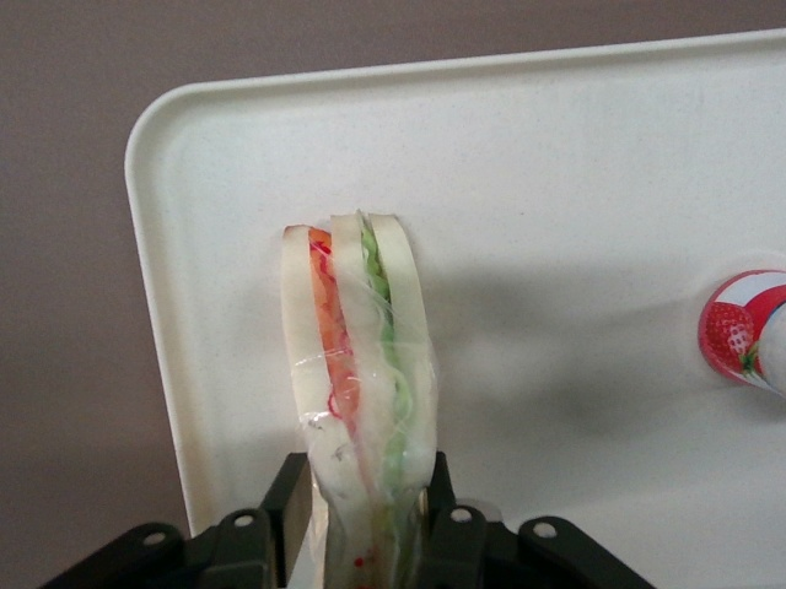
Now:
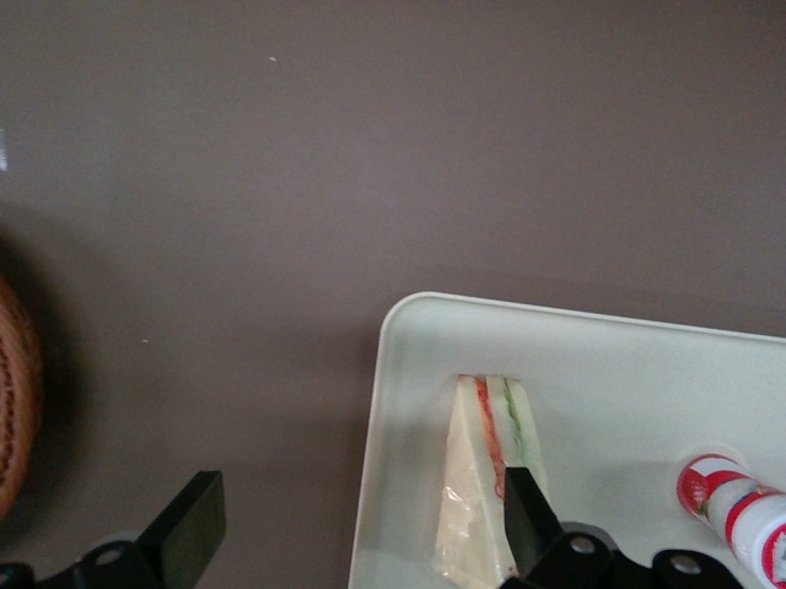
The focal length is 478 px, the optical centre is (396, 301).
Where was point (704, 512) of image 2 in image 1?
[753, 365]
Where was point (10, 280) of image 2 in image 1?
out of view
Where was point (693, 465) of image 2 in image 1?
[720, 295]
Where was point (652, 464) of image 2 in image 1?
[651, 310]
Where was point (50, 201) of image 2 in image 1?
out of view
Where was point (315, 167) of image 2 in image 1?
out of view
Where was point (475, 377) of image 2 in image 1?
[313, 225]
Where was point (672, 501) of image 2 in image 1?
[694, 363]
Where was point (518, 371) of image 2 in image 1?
[391, 199]
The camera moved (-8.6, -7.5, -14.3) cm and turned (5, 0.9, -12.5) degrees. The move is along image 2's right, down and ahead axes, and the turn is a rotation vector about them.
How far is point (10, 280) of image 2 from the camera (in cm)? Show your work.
Same point in image 1: out of view, so can't triangulate
Depth by eye ≈ 34.5 cm
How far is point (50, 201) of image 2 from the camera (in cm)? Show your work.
Same point in image 1: out of view, so can't triangulate
Depth by eye ≈ 34.1 cm
